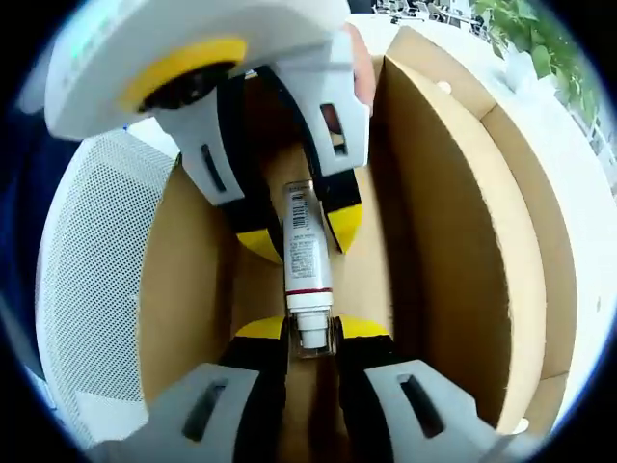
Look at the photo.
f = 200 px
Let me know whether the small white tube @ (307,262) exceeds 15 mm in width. yes
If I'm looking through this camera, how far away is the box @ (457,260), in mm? Approximately 77 mm.
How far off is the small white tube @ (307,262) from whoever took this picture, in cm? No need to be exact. I'd say 12 cm.
